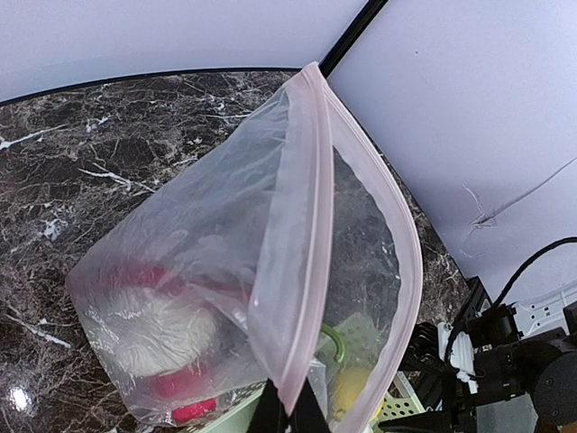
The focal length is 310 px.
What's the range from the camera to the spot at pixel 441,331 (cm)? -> 22.2 cm
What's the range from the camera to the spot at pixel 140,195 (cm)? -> 38.5 cm
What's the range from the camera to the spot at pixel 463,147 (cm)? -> 63.6 cm
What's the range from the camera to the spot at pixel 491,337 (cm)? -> 26.3 cm
